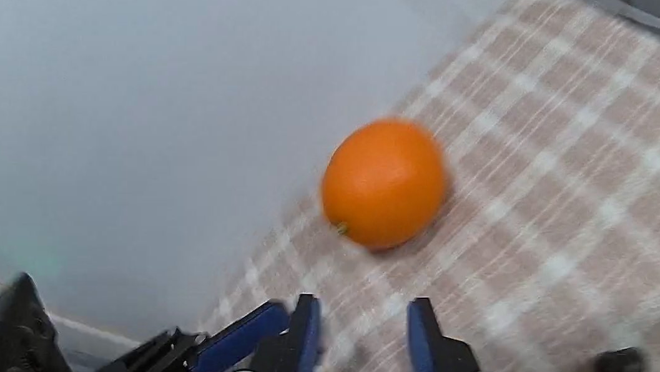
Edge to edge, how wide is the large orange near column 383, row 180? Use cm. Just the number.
6.8
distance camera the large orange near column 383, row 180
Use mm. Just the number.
184
